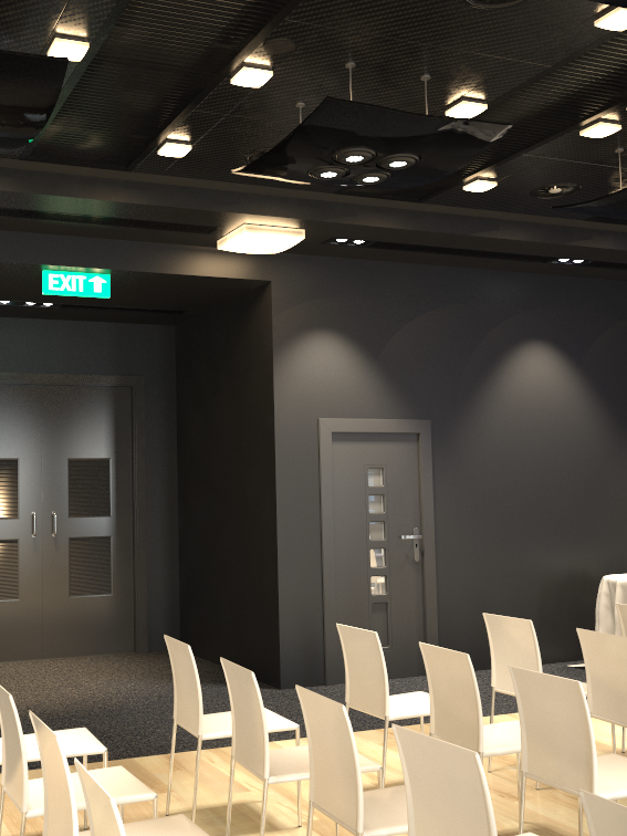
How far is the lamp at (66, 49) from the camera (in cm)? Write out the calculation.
Endpoints: (50, 45), (87, 52)
Physical size ~ 17.7 cm
Size in the image = sqrt((87 - 50)**2 + (52 - 45)**2) = 38 px
Focal length ~ 980 px
Distance from the camera = focal length * physical size / size in the image = 980 * 17.7 / 38 = 456.5 cm
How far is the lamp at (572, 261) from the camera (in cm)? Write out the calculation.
Endpoints: (552, 260), (588, 261)
Physical size ~ 31.4 cm
Size in the image = sqrt((588 - 552)**2 + (261 - 260)**2) = 36 px
Distance from the camera = focal length * physical size / size in the image = 980 * 31.4 / 36 = 854.8 cm
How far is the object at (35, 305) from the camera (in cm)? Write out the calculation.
Endpoints: (12, 303), (53, 305)
Physical size ~ 37.6 cm
Size in the image = sqrt((53 - 12)**2 + (305 - 303)**2) = 41 px
Distance from the camera = focal length * physical size / size in the image = 980 * 37.6 / 41 = 898.7 cm
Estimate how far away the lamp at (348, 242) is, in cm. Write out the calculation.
Endpoints: (326, 240), (367, 243)
Physical size ~ 31.7 cm
Size in the image = sqrt((367 - 326)**2 + (243 - 240)**2) = 41 px
Distance from the camera = focal length * physical size / size in the image = 980 * 31.7 / 41 = 757.7 cm
